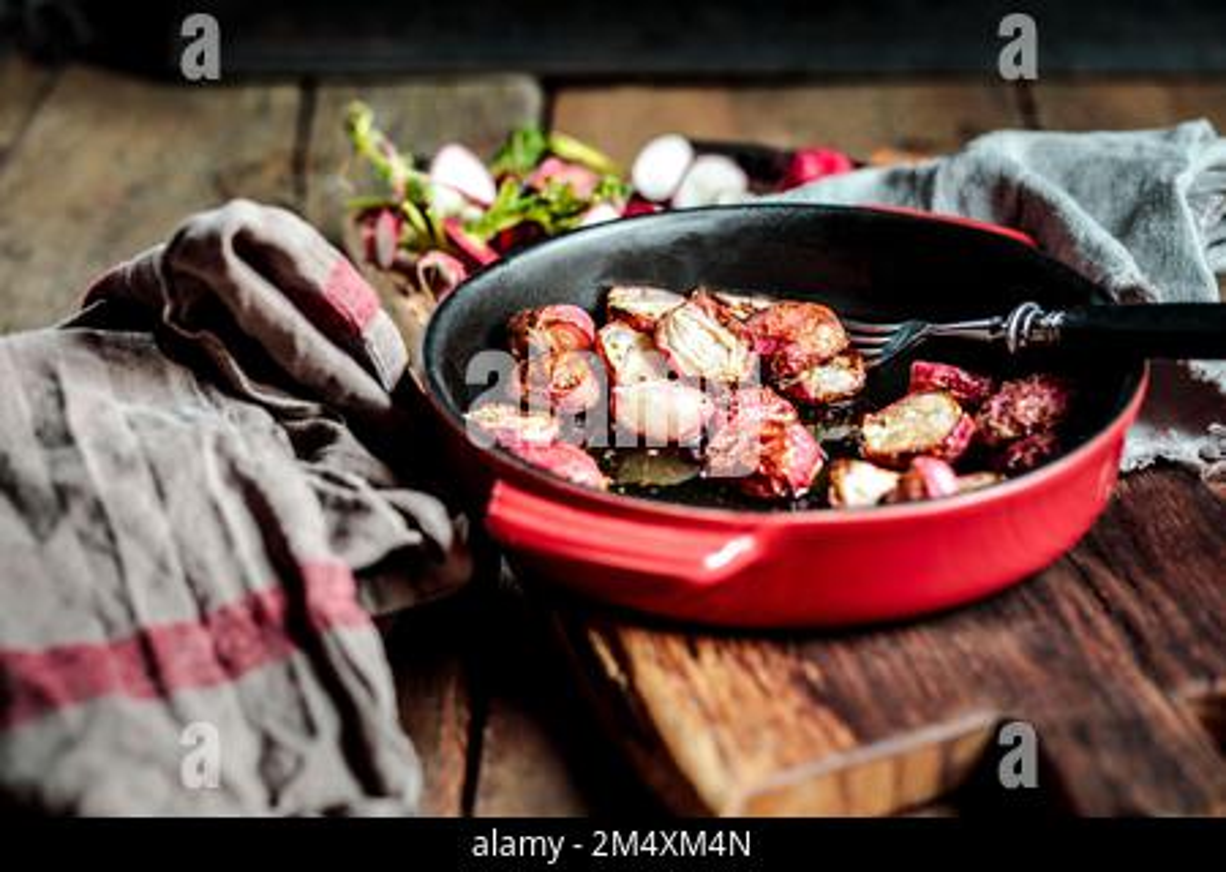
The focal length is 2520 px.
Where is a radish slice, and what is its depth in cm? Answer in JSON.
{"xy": [712, 183], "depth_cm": 110.8}
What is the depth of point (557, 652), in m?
0.872
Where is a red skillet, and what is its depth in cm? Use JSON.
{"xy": [769, 538], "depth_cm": 78.7}
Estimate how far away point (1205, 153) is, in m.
1.012
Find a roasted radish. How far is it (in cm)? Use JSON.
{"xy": [916, 429], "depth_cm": 87.2}
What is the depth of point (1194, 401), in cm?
94.0
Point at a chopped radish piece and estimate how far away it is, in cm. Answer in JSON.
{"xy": [663, 412], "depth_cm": 88.2}
